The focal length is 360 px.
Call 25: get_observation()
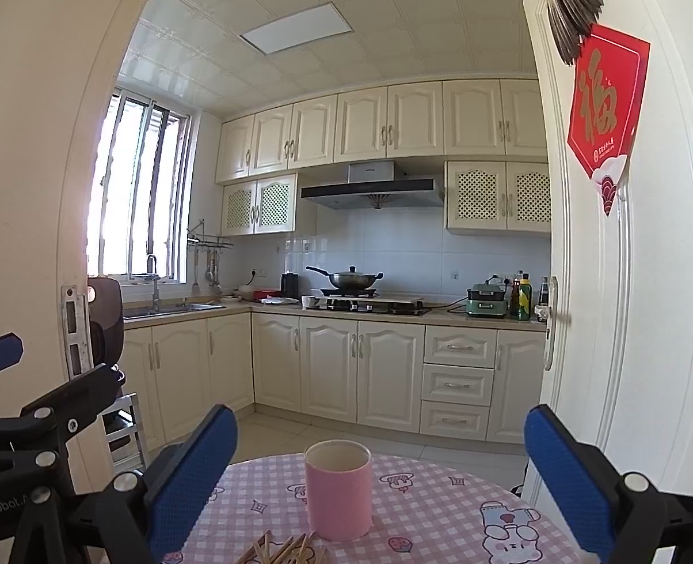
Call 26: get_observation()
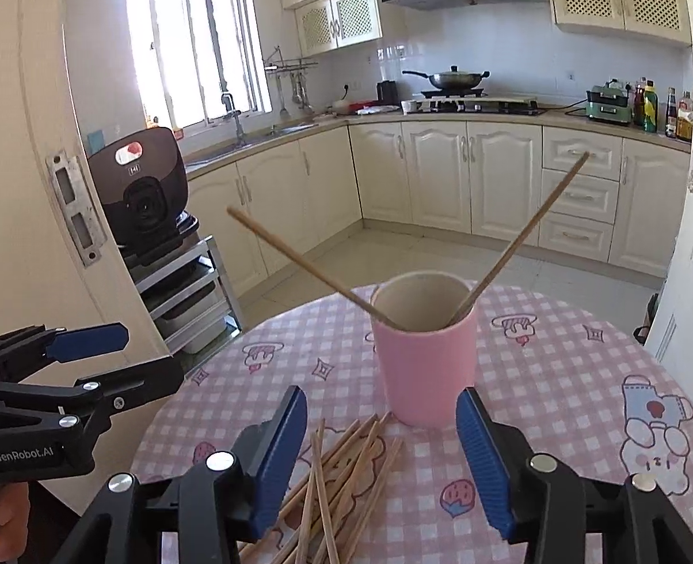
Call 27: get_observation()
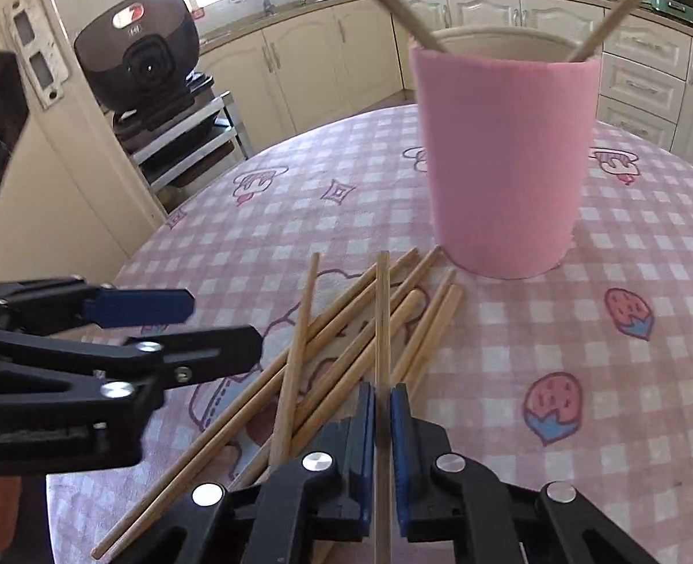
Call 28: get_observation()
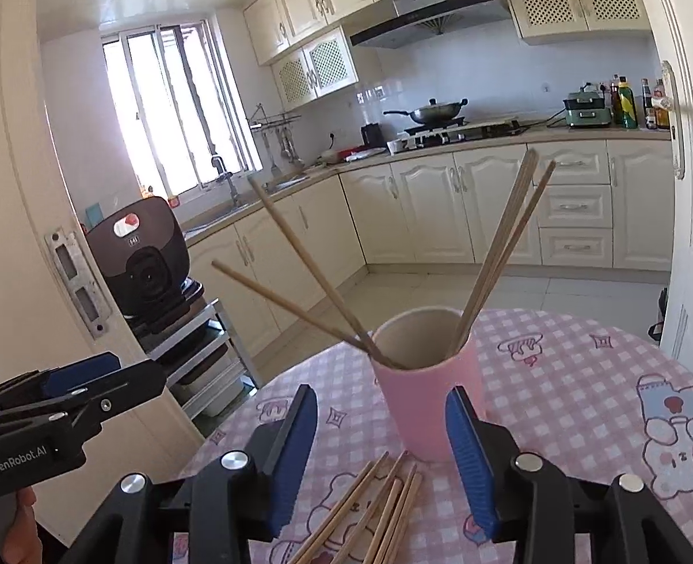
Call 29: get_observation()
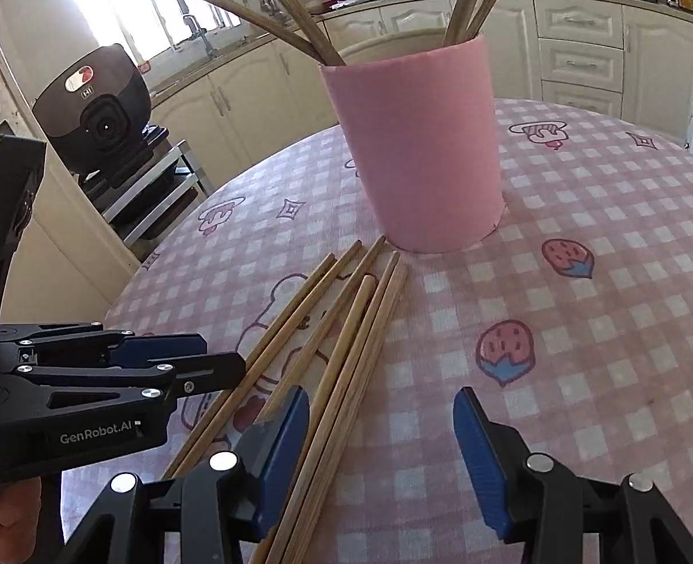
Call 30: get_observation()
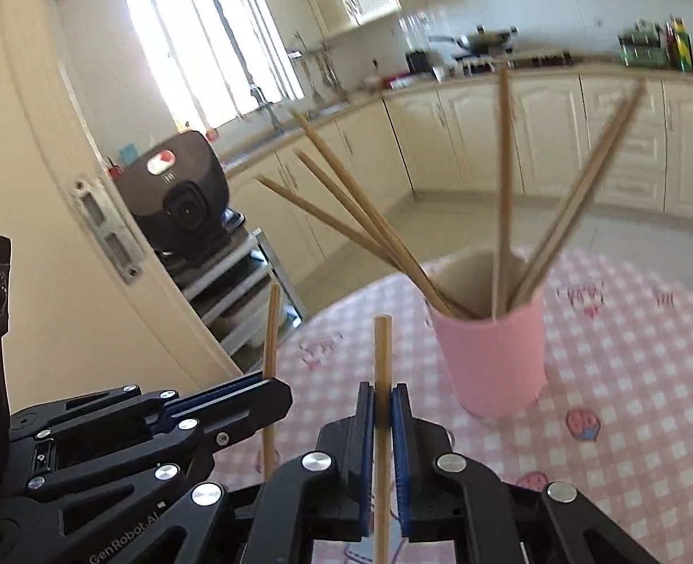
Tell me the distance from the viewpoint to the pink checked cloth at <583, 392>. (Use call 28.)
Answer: Approx. 0.27 meters.
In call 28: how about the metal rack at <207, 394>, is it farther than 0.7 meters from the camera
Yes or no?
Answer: Yes.
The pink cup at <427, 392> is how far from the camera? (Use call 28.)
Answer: Approx. 0.23 meters.
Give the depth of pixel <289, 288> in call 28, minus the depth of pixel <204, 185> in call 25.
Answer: -0.69 meters.
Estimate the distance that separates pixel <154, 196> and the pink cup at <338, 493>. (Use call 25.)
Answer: Approx. 2.57 meters.
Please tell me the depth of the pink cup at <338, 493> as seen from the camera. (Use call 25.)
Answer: Approx. 0.35 meters.
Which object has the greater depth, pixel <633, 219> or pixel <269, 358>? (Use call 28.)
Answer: Pixel <269, 358>.
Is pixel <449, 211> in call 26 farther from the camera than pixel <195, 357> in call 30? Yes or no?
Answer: Yes.
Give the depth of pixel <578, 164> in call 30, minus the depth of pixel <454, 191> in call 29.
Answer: 1.27 meters.
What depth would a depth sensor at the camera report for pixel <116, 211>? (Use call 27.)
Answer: Approx. 0.33 meters.
